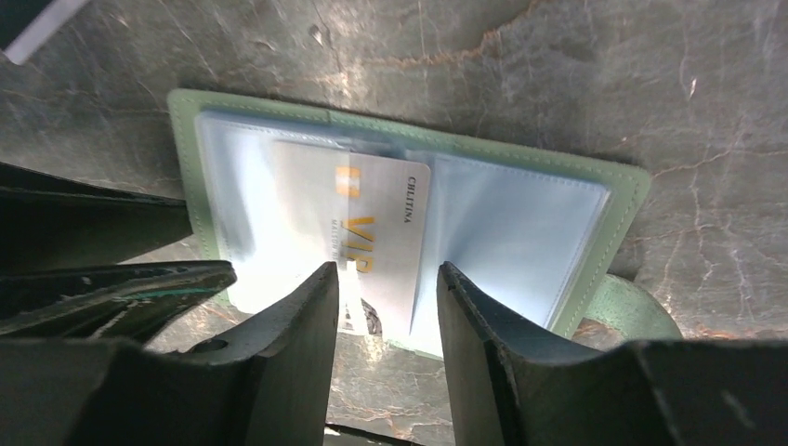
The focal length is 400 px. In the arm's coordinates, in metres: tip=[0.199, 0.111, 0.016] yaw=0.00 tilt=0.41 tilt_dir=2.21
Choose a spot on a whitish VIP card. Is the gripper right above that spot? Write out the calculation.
Whitish VIP card: pixel (351, 195)
Where the gripper would land: (391, 262)
Error right in the image ≈ -0.015 m
Error up in the image ≈ 0.026 m
Image right, in the arm's axes = (cos(yaw), sin(yaw)) = (cos(0.00), sin(0.00)) = (1.000, 0.000)
Image up, in the arm's axes = (-sin(yaw), cos(yaw)) = (0.000, 1.000)
Move = error right × image right + error up × image up = -0.015 × (1.000, 0.000) + 0.026 × (0.000, 1.000) = (-0.015, 0.026) m
New position = tip + move = (0.199, 0.111) + (-0.015, 0.026) = (0.184, 0.137) m
Distance to move = √((-0.015)² + 0.026²) = 0.030 m
Lined up (within 0.02 m)? 0.030 ≥ 0.02, so no
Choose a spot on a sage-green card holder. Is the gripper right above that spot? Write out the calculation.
Sage-green card holder: pixel (529, 214)
Where the gripper would land: (391, 262)
Error right in the image ≈ 0.046 m
Error up in the image ≈ 0.025 m
Image right, in the arm's axes = (cos(yaw), sin(yaw)) = (cos(0.00), sin(0.00)) = (1.000, 0.000)
Image up, in the arm's axes = (-sin(yaw), cos(yaw)) = (0.000, 1.000)
Move = error right × image right + error up × image up = 0.046 × (1.000, 0.000) + 0.025 × (0.000, 1.000) = (0.046, 0.025) m
New position = tip + move = (0.199, 0.111) + (0.046, 0.025) = (0.245, 0.136) m
Distance to move = √(0.046² + 0.025²) = 0.052 m
Lined up (within 0.02 m)? 0.052 ≥ 0.02, so no
